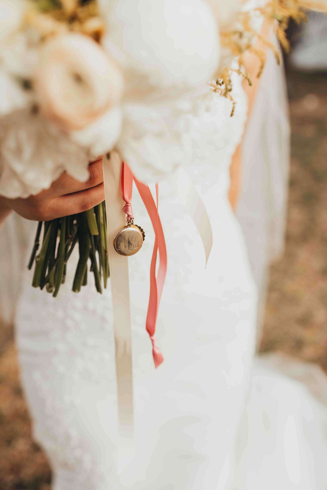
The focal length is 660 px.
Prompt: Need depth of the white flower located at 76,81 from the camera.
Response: It's 19.4 inches away.

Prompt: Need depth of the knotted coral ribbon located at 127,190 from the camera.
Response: It's 26.2 inches away.

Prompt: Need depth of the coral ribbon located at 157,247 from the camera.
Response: It's 29.2 inches away.

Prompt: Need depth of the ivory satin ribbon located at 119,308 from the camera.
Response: It's 28.3 inches away.

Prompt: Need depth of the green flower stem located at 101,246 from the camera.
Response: It's 31.6 inches away.

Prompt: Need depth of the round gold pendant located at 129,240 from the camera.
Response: It's 27.1 inches away.

